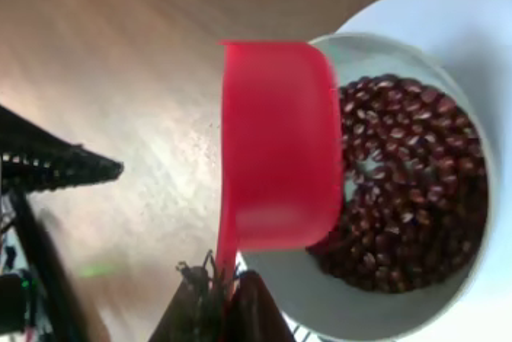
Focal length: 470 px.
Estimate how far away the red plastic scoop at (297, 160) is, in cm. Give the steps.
Physical size ~ 2.6 cm
Edges: (222, 158), (340, 162)
Apparent size = sqrt((340 - 222)**2 + (162 - 158)**2) = 118 px
Depth = focal length * physical size / apparent size = 470 * 2.6 / 118 = 10.4 cm
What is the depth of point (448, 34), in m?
0.202
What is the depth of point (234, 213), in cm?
10.6
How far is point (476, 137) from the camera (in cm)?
18.3
